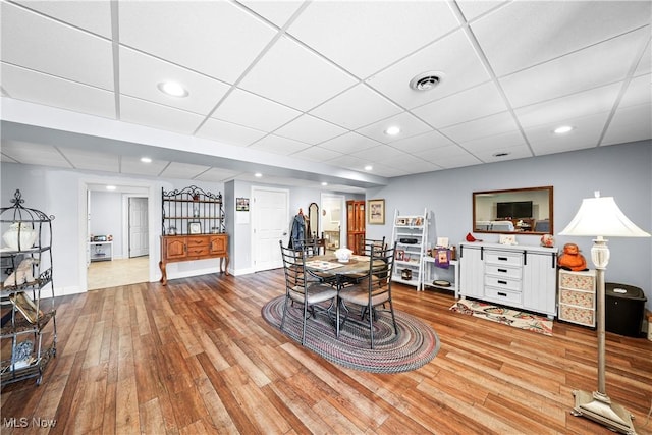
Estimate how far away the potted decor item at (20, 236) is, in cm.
208.2
